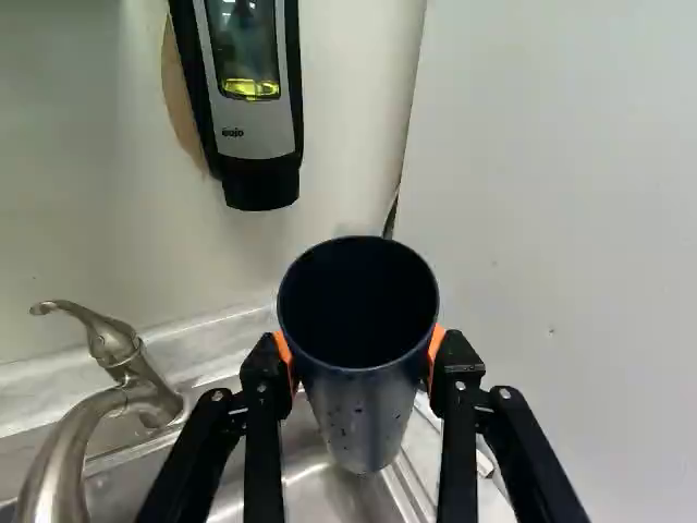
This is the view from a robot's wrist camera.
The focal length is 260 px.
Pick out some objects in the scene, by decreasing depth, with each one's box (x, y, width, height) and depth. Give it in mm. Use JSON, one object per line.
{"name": "stainless steel sink", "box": [0, 308, 510, 215], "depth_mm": 357}
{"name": "soap dispenser", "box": [169, 0, 135, 210], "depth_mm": 229}

